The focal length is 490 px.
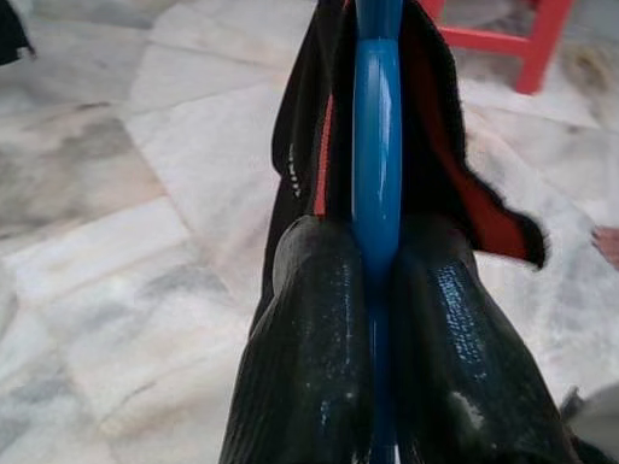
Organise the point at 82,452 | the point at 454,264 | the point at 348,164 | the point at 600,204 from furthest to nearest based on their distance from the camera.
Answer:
the point at 600,204, the point at 82,452, the point at 348,164, the point at 454,264

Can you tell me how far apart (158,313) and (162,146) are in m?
0.351

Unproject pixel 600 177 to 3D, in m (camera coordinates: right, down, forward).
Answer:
(0.597, -0.111, 0.965)

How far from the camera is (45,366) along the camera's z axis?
32.01 inches

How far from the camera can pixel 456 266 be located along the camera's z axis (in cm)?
7.4

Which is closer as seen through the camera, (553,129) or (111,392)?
(111,392)

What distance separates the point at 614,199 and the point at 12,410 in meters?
1.124

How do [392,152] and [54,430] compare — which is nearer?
[392,152]

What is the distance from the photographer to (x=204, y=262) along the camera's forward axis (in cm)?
88.7

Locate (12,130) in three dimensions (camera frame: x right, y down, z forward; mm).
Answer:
(-612, -211, 1031)

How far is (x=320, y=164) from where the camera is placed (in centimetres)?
10.1

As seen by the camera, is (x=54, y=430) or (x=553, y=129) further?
(x=553, y=129)

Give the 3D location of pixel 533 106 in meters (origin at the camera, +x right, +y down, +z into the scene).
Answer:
(0.511, -0.286, 1.070)

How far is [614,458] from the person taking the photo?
0.331m

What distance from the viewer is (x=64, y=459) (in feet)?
2.464

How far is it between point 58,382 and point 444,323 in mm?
873

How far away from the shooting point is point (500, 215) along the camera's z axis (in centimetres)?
11.5

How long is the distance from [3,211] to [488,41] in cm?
102.1

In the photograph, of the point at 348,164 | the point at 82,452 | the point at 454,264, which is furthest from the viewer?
the point at 82,452

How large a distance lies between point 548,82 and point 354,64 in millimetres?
1195

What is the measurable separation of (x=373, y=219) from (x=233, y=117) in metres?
0.992

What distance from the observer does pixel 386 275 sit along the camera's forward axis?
0.085 m

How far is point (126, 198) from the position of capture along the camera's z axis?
94.9cm
